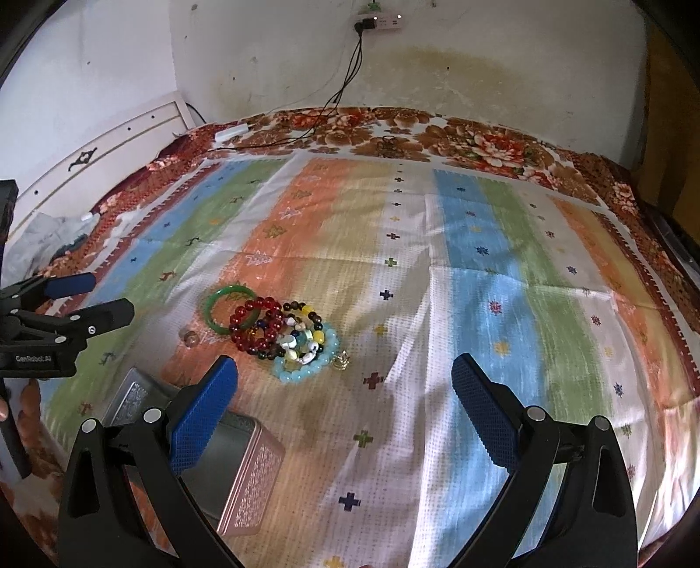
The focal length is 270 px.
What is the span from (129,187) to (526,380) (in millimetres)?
1116

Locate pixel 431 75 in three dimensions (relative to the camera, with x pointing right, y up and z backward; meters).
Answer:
(0.288, 0.741, -0.698)

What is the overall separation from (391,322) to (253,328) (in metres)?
0.156

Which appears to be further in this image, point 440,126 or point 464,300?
point 440,126

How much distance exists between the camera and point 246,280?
0.349m

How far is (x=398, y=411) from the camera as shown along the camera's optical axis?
21.5cm

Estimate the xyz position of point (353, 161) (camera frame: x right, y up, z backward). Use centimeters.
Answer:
(1.0, 31.8, -63.7)

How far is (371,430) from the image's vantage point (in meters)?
0.203

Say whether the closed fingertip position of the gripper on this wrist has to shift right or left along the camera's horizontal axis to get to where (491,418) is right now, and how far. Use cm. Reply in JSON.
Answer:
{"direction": "right", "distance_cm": 4.6}

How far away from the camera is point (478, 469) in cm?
17.2

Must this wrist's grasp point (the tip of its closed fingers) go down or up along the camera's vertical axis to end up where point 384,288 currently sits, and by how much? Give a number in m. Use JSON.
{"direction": "up", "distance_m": 0.034}

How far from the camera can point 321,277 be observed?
1.133ft

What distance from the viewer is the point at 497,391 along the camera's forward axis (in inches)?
3.10

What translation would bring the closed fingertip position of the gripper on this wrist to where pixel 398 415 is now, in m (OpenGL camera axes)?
(0.042, -0.076, -0.082)

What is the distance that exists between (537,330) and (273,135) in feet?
3.112

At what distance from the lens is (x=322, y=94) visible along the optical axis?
83.8 centimetres

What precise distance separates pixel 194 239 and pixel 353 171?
0.383 meters

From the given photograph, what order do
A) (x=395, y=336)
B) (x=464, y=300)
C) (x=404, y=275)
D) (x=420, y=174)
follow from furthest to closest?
1. (x=420, y=174)
2. (x=404, y=275)
3. (x=464, y=300)
4. (x=395, y=336)

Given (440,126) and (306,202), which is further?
(440,126)

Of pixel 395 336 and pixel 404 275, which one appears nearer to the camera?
pixel 395 336

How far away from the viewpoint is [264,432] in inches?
6.11

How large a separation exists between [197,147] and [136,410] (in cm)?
101.5

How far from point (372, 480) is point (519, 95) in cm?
112.8

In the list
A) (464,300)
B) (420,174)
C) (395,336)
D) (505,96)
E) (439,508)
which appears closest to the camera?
(439,508)

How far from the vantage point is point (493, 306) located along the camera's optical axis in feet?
0.979

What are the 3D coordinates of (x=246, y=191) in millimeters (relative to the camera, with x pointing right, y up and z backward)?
(-228, 212, -542)

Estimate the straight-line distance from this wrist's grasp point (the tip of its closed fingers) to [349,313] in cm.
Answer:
17.5
